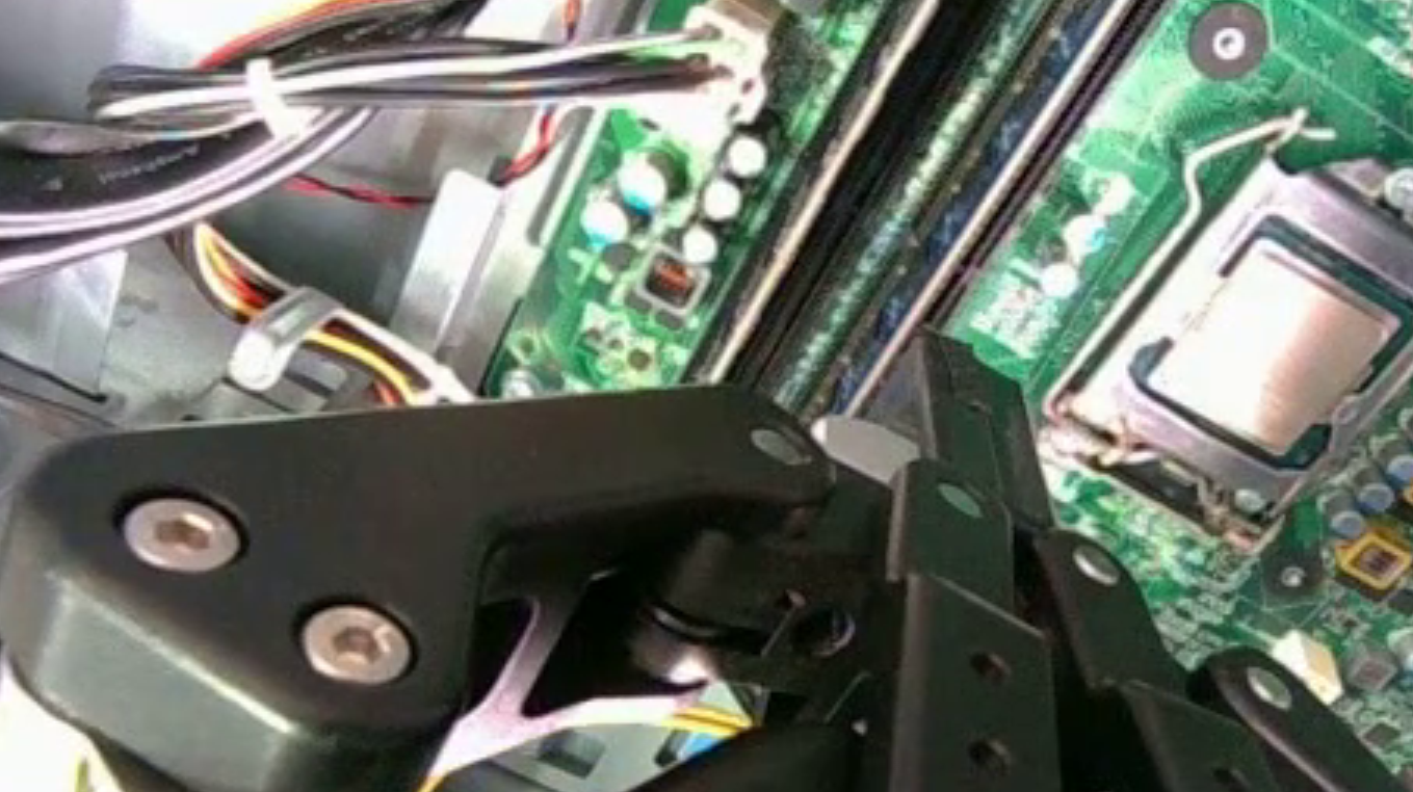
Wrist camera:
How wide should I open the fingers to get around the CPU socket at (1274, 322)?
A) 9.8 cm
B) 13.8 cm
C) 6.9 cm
C
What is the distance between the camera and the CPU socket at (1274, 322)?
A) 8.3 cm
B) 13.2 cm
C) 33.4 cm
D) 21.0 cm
D
